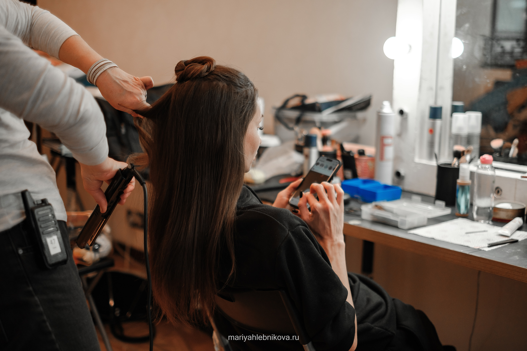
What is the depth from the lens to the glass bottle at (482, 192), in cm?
199.5
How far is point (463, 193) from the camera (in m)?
2.033
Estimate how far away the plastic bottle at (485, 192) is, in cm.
199.5
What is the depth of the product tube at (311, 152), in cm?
239.0
